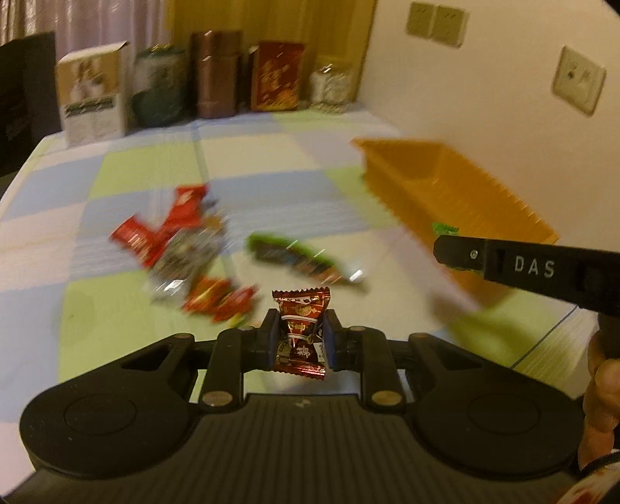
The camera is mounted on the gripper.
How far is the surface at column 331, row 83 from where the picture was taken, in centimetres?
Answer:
~59.1 centimetres
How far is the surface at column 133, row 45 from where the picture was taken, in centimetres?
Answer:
~92.0 centimetres
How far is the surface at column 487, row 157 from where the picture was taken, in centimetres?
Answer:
~43.6 centimetres
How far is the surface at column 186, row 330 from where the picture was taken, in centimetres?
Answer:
~21.8 centimetres
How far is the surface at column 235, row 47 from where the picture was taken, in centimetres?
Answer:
~46.8 centimetres
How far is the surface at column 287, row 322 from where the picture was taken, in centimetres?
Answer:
~14.4 centimetres
